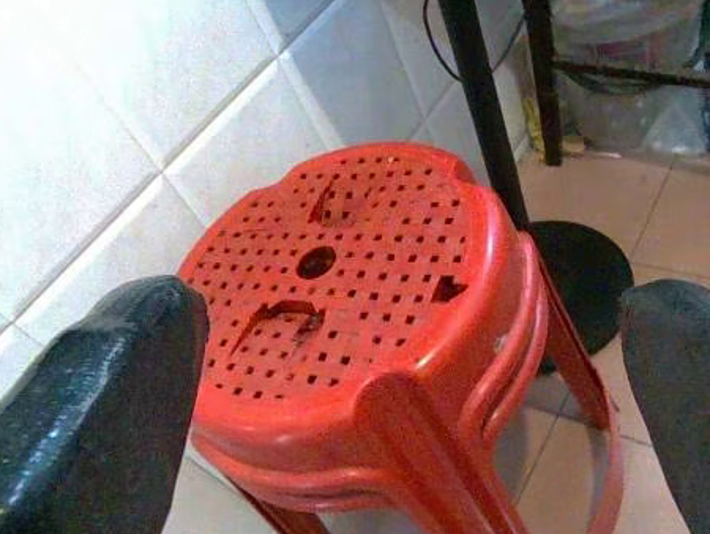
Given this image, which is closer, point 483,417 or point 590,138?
point 483,417

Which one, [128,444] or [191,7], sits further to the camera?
[191,7]

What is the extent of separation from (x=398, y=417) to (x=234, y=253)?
217mm

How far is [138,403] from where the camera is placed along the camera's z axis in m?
0.08

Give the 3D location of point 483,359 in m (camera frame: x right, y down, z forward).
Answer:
(0.088, 0.063, 0.427)

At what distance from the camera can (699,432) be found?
77mm

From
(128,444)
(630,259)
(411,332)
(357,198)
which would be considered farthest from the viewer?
(630,259)

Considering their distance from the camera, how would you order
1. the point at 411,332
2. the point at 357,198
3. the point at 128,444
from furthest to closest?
the point at 357,198 > the point at 411,332 > the point at 128,444

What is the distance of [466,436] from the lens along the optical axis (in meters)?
0.43

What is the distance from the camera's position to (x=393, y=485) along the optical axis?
436 millimetres

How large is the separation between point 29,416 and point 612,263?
93.5cm

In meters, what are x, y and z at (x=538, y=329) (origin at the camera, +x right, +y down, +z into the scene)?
(0.141, 0.048, 0.475)

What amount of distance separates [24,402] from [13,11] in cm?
55.5

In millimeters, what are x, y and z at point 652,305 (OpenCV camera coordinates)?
(43, 6, 88)

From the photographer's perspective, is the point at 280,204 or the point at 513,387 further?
the point at 280,204

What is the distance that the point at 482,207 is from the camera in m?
0.47

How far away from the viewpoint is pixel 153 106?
61.6 centimetres

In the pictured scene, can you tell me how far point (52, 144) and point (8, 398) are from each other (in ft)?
1.81

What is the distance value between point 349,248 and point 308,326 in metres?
0.07

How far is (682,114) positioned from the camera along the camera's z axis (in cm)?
93.7

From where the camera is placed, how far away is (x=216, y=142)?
2.211ft

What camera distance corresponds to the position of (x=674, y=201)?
3.108ft

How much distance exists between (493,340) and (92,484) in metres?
0.39
